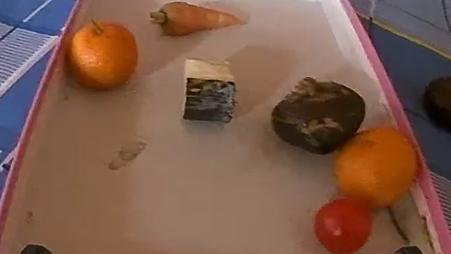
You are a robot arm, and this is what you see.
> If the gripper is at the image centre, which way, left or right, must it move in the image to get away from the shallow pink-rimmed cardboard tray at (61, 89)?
Right.
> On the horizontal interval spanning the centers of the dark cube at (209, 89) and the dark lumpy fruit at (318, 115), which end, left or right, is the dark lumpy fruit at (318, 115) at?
Right.
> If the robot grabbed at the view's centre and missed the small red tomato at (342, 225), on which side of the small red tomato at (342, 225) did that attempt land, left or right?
Left.
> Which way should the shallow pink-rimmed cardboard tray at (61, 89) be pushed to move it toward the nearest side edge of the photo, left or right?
Left.
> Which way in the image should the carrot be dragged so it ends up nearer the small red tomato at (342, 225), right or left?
Right.
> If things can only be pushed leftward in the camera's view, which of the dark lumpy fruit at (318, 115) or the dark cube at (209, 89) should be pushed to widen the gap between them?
The dark cube.
